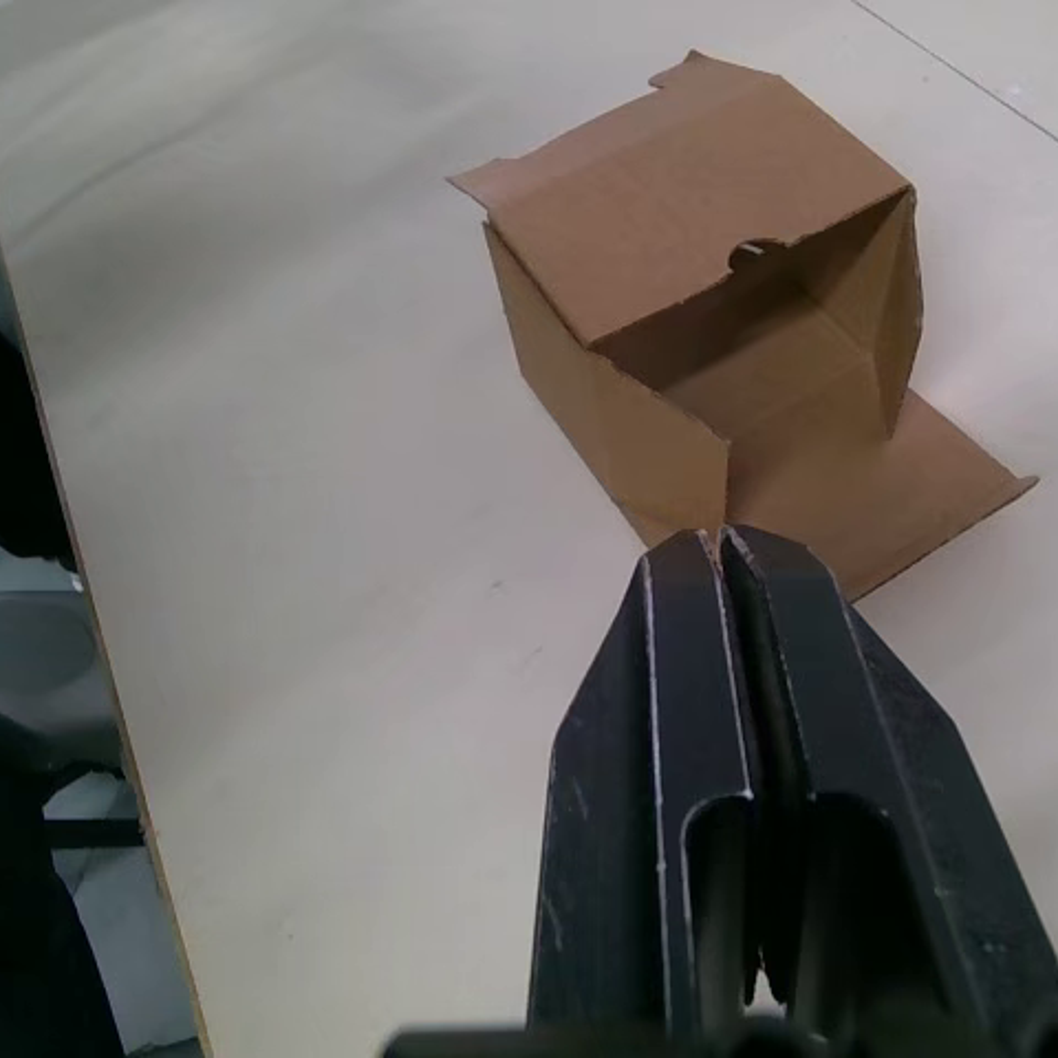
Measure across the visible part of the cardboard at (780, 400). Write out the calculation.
Actual size: about 15.8 cm
Opposite edges: (626, 107), (877, 586)
Size in the image = sqrt((877 - 626)^2 + (586 - 107)^2) = 541 px
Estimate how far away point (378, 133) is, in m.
0.381
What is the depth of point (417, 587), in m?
0.258
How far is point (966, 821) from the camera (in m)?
0.060
